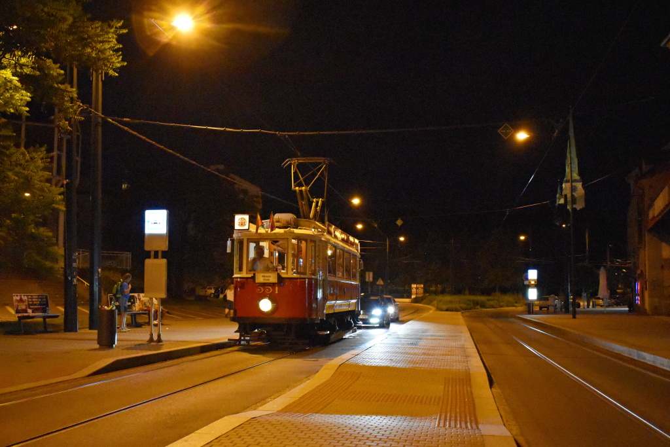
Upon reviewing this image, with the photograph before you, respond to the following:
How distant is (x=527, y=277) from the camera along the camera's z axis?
48.2m

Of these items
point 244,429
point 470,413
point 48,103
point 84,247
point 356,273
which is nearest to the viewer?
point 244,429

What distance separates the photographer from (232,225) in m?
39.6

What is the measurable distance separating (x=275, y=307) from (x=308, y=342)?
1.79 m

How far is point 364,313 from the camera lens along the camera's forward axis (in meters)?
27.2

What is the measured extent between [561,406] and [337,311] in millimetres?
10405

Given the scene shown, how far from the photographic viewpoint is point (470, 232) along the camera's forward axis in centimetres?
7306

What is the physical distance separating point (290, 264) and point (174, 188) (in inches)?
1009

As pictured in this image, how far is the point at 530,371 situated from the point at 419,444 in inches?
328

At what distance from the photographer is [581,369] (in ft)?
44.7

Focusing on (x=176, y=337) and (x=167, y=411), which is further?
(x=176, y=337)

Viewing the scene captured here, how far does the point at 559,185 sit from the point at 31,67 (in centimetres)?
3439

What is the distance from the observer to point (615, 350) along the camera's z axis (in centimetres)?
1822

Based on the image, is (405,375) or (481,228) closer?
(405,375)

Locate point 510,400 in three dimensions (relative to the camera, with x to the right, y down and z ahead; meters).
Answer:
(2.78, 2.80, 9.51)

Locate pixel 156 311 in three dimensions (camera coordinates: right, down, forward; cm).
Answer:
(-702, 347, 2361)

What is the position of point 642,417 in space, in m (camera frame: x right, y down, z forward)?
(4.25, 2.67, 8.30)

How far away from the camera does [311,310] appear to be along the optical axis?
51.3 ft

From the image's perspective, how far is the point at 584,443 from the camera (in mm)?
6680

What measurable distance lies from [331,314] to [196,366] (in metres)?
6.43

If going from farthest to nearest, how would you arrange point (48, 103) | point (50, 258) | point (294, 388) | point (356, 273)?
1. point (356, 273)
2. point (50, 258)
3. point (48, 103)
4. point (294, 388)

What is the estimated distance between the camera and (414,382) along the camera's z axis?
9.78 metres

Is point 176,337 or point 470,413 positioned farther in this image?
point 176,337
